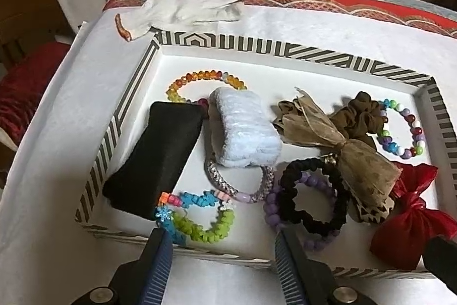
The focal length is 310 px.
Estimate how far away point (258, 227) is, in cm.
24.4
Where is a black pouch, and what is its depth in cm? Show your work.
Location: (157, 161)
Endpoints: (135, 144), (181, 172)
Size in the image = √((181 − 135)² + (172 − 144)²) = 54 px
True size ≈ 4.6 cm
Depth = focal length × true size / size in the image = 310 × 4.6 / 54 = 26.4 cm
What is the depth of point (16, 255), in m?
0.225
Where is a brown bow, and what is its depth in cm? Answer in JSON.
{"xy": [346, 141], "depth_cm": 25.7}
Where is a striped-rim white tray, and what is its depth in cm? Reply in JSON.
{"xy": [278, 48], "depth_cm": 31.9}
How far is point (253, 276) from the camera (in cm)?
22.5
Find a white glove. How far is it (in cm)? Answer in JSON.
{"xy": [192, 10], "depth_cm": 39.5}
